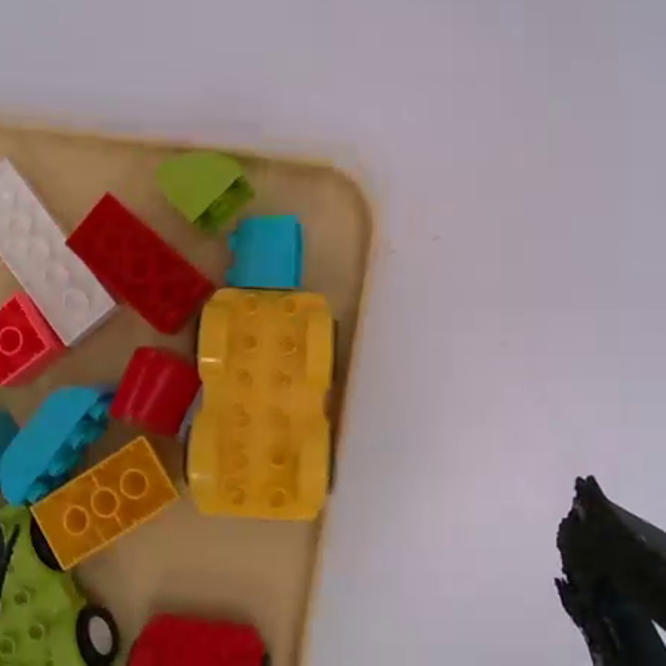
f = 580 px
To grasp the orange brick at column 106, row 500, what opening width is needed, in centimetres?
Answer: It measures about 3.3 centimetres.
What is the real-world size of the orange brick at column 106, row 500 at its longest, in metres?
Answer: Around 0.064 metres long.
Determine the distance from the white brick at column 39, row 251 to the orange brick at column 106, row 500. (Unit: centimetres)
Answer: Straight line: 12.6 centimetres.
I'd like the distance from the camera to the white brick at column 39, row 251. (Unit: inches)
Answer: Maybe 11.4 inches.
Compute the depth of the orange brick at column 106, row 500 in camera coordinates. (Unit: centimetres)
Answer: 26.2 centimetres.
